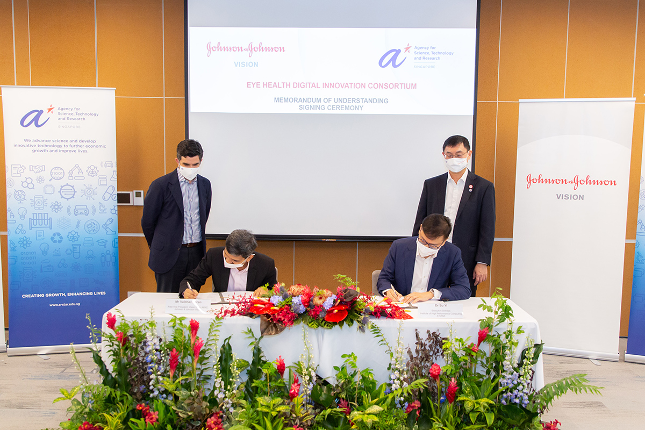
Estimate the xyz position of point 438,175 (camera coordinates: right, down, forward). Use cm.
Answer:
(98, -33, 368)

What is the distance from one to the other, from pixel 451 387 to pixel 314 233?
2283 mm

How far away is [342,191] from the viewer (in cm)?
390

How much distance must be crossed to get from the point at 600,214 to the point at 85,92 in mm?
4248

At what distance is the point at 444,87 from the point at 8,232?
3767 millimetres

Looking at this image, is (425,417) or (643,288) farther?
(643,288)

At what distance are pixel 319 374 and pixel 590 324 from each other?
105 inches

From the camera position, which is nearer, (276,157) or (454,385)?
(454,385)

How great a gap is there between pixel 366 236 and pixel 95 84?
9.22 feet

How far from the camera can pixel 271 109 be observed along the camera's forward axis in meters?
3.81

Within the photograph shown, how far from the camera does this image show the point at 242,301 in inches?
86.5

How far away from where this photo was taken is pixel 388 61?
3.75m

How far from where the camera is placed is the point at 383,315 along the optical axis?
2162 millimetres

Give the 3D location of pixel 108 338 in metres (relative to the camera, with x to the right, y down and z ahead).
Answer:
(-0.98, 0.57, 2.01)

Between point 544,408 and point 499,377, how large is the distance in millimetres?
321

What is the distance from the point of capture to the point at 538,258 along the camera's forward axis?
365 cm

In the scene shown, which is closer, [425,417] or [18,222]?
[425,417]

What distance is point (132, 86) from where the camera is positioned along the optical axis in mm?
3965

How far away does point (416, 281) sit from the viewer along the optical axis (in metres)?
2.72

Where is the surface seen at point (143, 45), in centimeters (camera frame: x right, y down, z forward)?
(-160, -151, 393)

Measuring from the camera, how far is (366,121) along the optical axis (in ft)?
12.5
